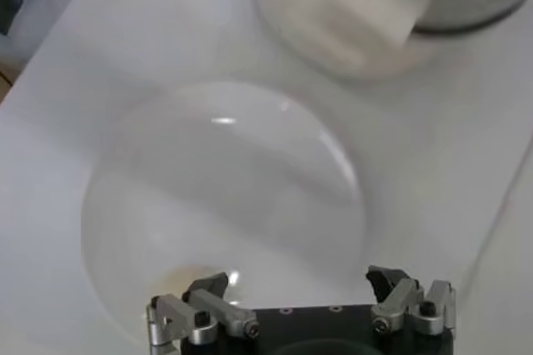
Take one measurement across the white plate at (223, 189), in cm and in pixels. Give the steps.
Real size ≈ 31.7 cm
Opposite edges: (83, 230), (355, 176)
Size in the image = sqrt((355 - 83)^2 + (230 - 176)^2) = 277 px
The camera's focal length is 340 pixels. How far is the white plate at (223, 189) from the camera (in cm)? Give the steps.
Distance = focal length * real size / size in the image = 340 * 31.7 / 277 = 38.9 cm
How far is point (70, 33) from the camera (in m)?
0.367
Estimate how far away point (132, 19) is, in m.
0.383
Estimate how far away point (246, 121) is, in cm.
40.0
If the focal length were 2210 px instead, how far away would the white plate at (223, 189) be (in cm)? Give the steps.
Distance = focal length * real size / size in the image = 2210 * 31.7 / 277 = 252.9 cm
